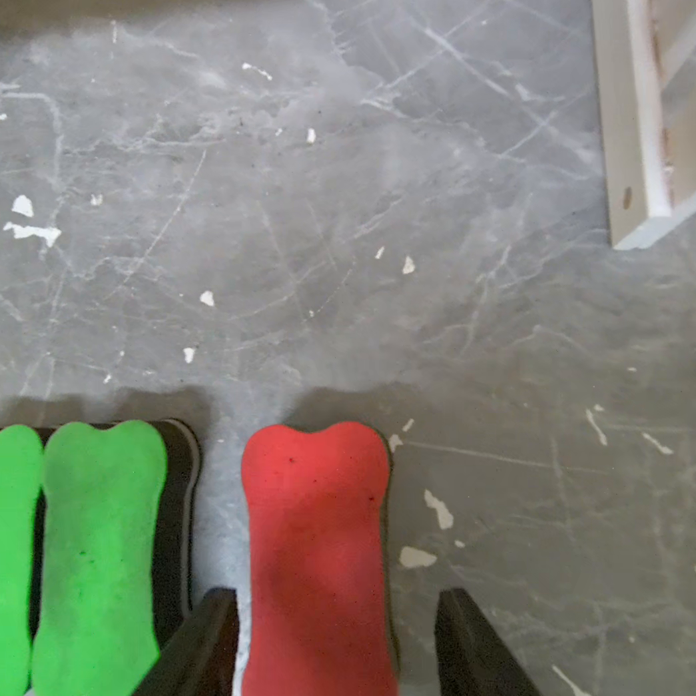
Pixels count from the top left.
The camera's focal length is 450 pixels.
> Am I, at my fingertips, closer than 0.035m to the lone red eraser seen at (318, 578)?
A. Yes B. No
A
